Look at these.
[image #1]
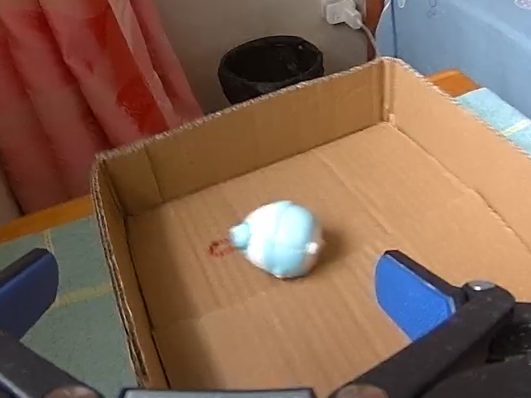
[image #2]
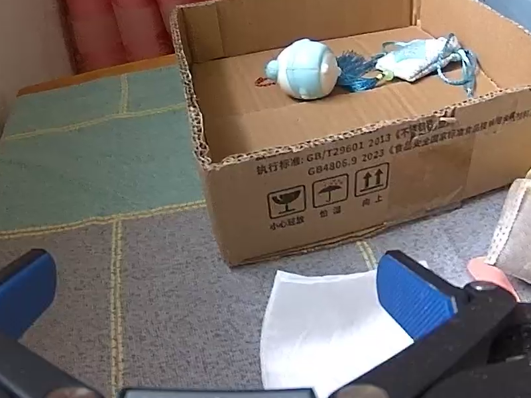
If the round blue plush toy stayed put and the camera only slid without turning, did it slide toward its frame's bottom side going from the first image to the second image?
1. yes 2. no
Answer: 1
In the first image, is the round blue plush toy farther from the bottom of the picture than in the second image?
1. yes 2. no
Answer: 2
